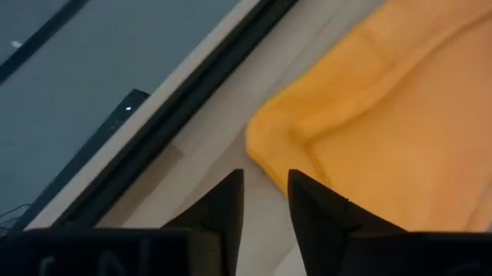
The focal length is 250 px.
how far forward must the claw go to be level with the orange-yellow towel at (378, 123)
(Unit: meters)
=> 0.103 meters
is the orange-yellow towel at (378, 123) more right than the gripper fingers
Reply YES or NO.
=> YES
